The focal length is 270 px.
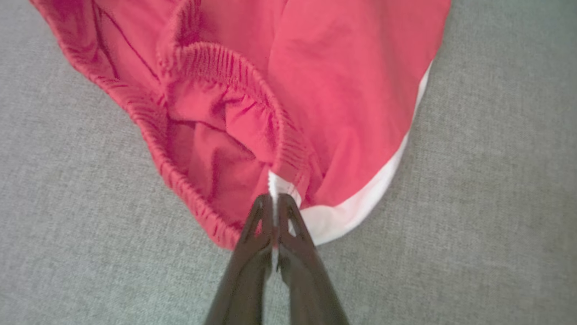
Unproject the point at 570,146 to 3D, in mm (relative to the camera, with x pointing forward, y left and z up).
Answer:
(146, -152, 9)

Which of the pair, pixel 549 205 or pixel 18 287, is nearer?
pixel 18 287

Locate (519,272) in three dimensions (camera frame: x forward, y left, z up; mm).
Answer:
(122, -107, -51)

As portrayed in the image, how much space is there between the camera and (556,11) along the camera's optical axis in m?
0.175

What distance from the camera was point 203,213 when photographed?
0.362 ft

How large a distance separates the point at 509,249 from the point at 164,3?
21.0 centimetres

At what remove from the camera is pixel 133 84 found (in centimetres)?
13.4

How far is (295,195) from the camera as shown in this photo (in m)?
0.107

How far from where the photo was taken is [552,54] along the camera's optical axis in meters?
0.163

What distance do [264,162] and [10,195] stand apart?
0.139 m

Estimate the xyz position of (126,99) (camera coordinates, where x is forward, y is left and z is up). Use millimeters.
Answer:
(122, 75, 30)

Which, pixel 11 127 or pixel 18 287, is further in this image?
pixel 11 127

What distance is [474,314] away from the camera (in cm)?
11.5

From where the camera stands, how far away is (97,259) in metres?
0.117

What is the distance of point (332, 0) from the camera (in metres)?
0.128

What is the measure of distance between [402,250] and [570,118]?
127 mm

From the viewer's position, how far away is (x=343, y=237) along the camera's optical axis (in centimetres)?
12.1

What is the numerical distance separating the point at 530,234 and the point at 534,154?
4.2cm

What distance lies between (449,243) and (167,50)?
6.02 inches

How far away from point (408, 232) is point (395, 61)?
3.27 inches
